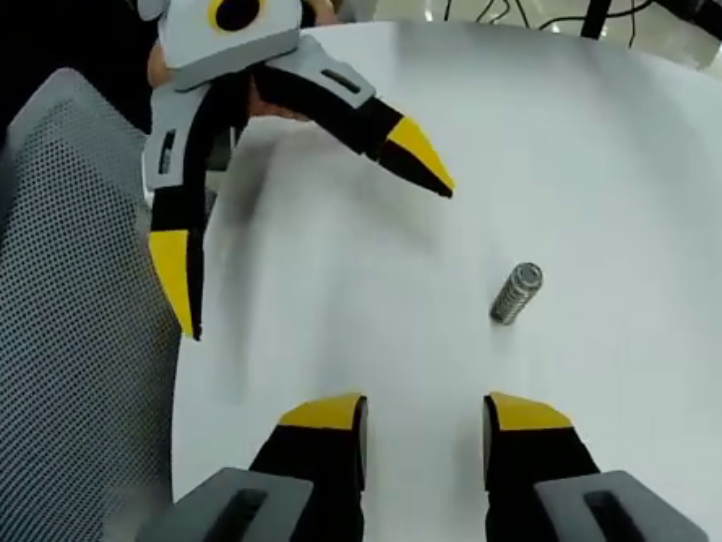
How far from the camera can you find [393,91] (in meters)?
0.287

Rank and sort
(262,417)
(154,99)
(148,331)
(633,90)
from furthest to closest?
(633,90) → (148,331) → (262,417) → (154,99)

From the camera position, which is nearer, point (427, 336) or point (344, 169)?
point (427, 336)

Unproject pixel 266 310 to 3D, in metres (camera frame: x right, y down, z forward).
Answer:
(-0.060, 0.025, 0.211)

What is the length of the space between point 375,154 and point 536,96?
208mm

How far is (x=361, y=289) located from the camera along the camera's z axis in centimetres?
20.9

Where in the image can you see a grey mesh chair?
[60, 354]

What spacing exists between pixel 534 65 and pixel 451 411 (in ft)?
1.155

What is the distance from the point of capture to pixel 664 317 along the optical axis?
0.165m

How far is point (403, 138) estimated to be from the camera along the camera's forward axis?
0.167 meters

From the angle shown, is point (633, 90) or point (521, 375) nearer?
point (521, 375)

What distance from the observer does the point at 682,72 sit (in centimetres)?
27.9

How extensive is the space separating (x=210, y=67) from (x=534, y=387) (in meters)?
0.242

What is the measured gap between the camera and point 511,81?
0.914 feet

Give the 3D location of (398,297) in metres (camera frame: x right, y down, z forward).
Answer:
(0.022, 0.016, 0.203)

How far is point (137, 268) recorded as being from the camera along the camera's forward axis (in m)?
0.221

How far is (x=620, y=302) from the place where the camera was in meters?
0.176

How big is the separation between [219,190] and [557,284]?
26.2cm
